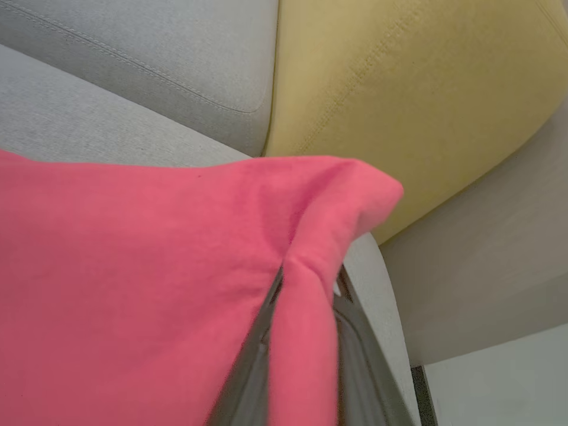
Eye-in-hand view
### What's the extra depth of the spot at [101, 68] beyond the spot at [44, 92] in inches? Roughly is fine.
By about 5 inches.

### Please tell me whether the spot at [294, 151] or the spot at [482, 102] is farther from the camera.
The spot at [294, 151] sits farther back.

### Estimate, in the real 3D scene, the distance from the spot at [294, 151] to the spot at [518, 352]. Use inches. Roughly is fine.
Somewhere around 20 inches.

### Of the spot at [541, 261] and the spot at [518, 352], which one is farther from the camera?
The spot at [518, 352], I'd say.

